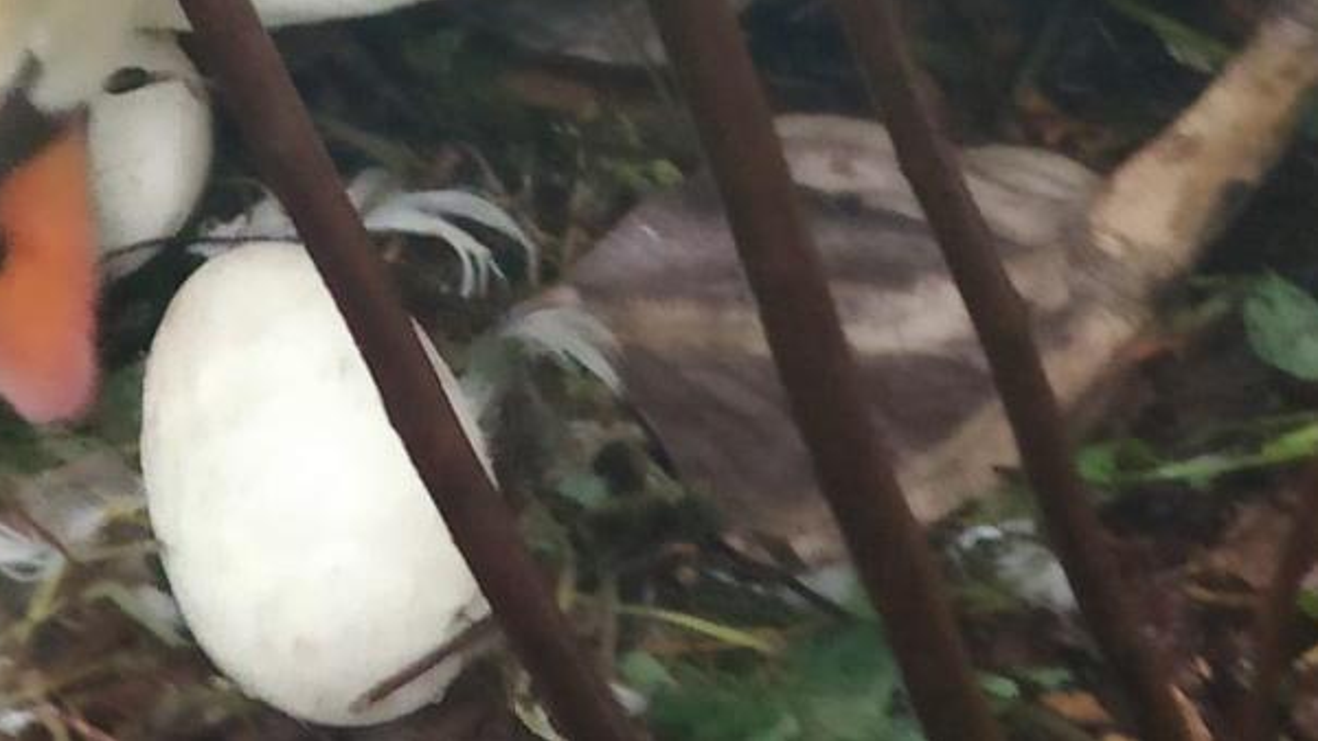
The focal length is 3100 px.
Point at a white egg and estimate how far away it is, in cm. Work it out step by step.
Position in the image: (294, 498)
Edges: (211, 261), (373, 717)
Size in pixels = sqrt((373 - 211)^2 + (717 - 261)^2) = 484 px
Real size: about 10.8 cm
Distance = focal length * real size / size in pixels = 3100 * 10.8 / 484 = 69.2 cm
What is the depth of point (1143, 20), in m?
0.790
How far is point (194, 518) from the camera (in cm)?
70.0
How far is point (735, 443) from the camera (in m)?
0.712
